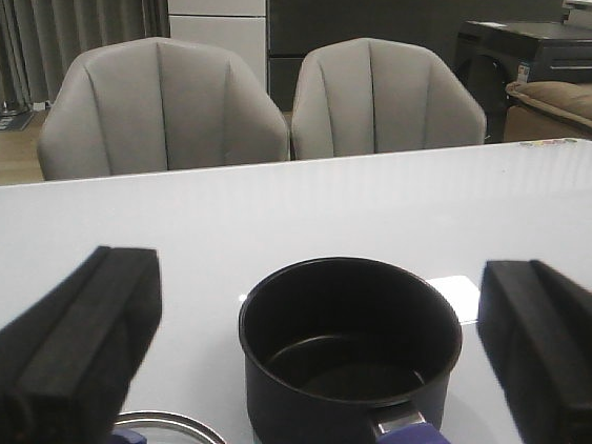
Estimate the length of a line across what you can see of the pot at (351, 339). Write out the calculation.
Physical span ≈ 15.3 cm
Edges: (243, 350), (461, 350)
Apparent span = 461 - 243 = 218 px
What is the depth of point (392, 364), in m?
0.467
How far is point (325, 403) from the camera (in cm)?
32.5
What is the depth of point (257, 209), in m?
0.757
